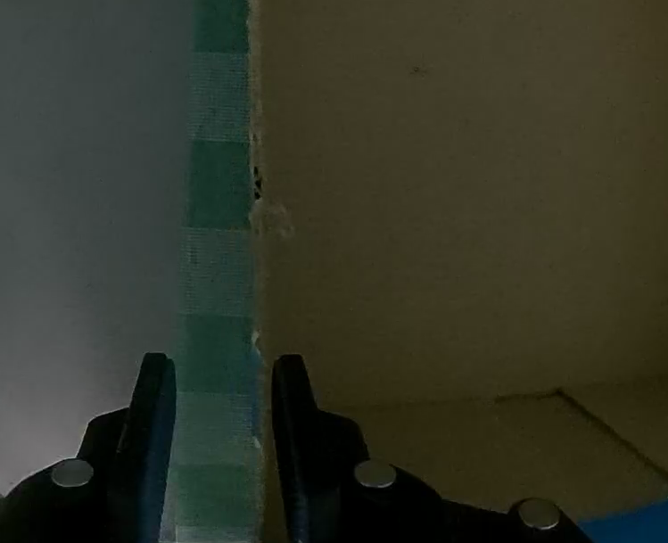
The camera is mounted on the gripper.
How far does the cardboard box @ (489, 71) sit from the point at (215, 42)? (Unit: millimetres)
Around 97 millimetres.
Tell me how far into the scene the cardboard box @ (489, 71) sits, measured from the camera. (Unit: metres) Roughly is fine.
Looks like 0.18 metres.
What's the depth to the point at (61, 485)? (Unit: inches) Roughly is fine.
Depth: 3 inches.
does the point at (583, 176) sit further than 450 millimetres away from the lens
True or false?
False.
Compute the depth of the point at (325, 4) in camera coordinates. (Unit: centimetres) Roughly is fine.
It's 16 centimetres away.
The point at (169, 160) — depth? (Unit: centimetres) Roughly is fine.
Approximately 17 centimetres.
